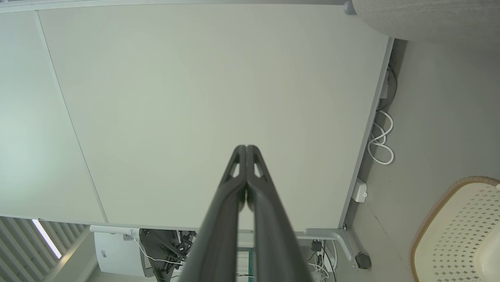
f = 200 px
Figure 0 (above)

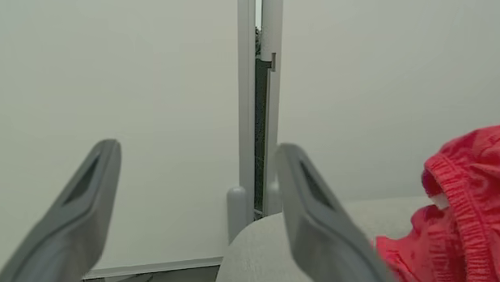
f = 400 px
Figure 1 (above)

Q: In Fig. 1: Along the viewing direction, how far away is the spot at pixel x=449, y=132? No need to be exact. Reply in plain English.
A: Approximately 85 cm.
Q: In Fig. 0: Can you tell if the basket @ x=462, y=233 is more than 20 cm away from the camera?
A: yes
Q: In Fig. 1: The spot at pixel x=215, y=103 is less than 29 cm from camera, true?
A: no
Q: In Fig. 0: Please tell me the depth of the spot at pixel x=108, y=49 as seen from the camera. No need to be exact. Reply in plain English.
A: 65 cm.
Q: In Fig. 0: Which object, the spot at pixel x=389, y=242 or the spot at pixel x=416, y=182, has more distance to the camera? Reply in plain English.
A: The spot at pixel x=389, y=242.
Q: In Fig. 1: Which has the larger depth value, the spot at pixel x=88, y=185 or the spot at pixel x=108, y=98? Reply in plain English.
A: The spot at pixel x=108, y=98 sits farther back.
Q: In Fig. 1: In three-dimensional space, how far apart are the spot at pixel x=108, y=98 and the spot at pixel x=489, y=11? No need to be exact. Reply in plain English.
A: 71 cm
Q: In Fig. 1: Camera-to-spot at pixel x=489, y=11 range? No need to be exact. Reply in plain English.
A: Around 77 cm.
